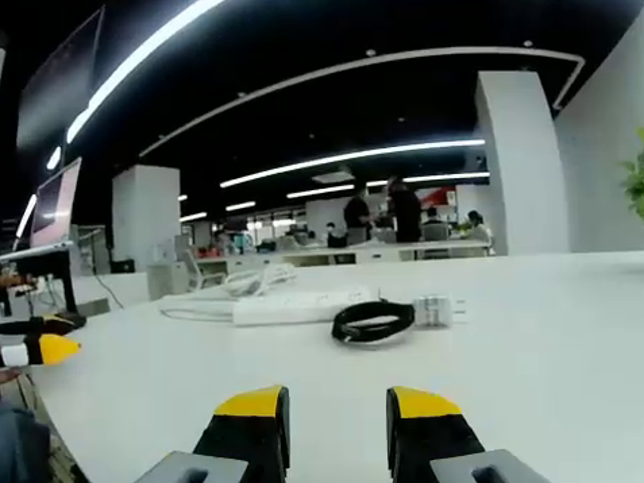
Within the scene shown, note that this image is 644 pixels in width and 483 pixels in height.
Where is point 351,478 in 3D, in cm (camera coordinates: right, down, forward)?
(1.2, 11.3, 10.2)

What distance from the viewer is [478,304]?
0.396 meters

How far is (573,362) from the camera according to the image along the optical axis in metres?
0.155

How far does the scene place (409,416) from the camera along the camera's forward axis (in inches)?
2.95

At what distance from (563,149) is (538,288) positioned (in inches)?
126.56

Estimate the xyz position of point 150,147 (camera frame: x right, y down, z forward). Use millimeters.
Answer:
(-2714, -1533, 3773)

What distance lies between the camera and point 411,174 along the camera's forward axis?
455.7 centimetres

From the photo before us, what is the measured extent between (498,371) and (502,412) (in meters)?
0.061

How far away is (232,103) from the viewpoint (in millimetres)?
3129

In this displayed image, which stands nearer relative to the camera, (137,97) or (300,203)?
(137,97)

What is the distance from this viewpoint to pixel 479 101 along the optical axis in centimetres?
249.2

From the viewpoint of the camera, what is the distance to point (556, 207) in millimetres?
1958

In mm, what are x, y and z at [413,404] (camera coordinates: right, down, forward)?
(30, 54, 81)

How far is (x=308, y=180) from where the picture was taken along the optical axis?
15.476 ft

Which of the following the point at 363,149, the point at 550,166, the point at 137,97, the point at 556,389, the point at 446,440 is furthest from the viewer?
the point at 363,149

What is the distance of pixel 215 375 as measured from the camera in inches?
9.24

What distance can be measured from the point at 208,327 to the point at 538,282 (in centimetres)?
65.0

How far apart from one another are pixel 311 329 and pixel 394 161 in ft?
15.100

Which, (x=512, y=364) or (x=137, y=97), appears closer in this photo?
(x=512, y=364)

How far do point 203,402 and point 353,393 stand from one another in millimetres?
118

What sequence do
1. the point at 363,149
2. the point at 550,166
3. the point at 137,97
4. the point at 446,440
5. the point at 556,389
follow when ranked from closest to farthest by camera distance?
the point at 446,440, the point at 556,389, the point at 550,166, the point at 137,97, the point at 363,149

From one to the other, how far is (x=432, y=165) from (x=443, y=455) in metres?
4.927

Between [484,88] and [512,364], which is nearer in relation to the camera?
[512,364]
